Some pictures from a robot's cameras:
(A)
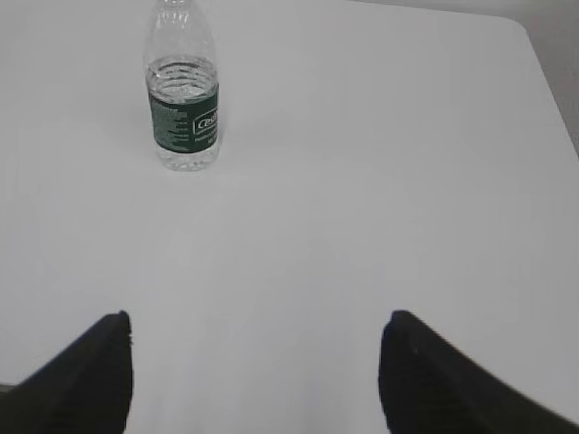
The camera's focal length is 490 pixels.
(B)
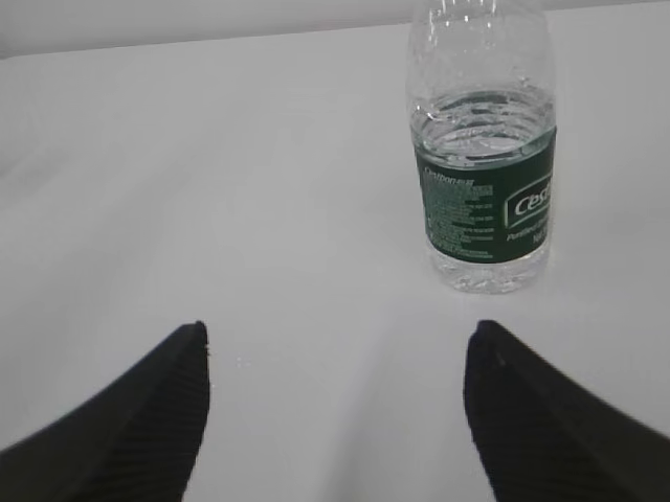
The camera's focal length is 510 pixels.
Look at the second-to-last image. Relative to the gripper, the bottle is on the left.
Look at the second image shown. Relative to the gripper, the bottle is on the right.
